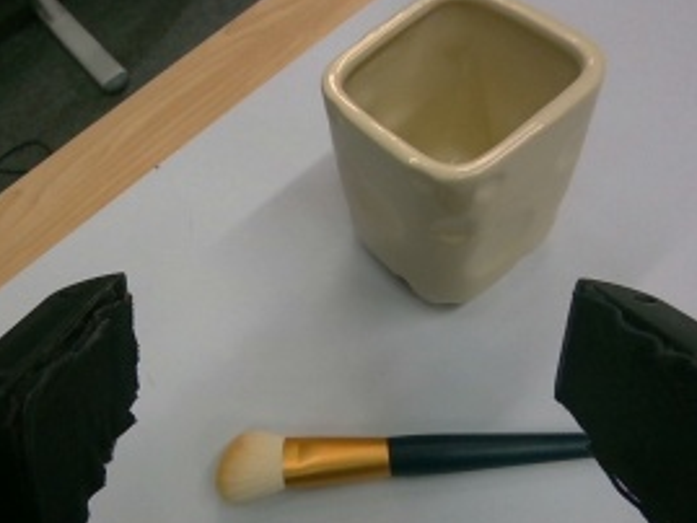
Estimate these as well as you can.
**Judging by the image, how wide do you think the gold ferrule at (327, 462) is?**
1.8 cm

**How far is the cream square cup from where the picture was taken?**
26.4 cm

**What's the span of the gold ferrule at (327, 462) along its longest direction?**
4.5 cm

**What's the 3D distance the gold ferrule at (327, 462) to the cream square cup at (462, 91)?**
18.1 cm

